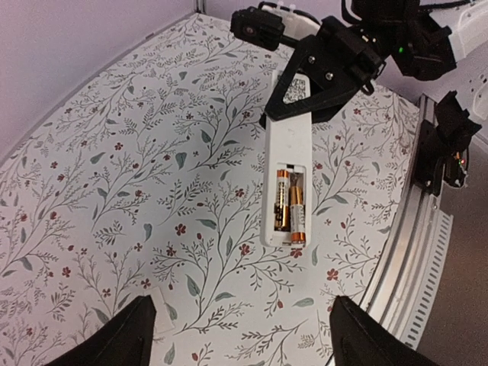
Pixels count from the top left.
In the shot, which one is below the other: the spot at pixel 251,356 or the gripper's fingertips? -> The spot at pixel 251,356.
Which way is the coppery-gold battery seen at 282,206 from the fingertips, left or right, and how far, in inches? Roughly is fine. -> 1 in right.
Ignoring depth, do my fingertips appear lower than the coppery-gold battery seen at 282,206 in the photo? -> Yes.
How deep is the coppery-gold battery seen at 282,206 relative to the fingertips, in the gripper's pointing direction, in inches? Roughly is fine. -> 4 in.
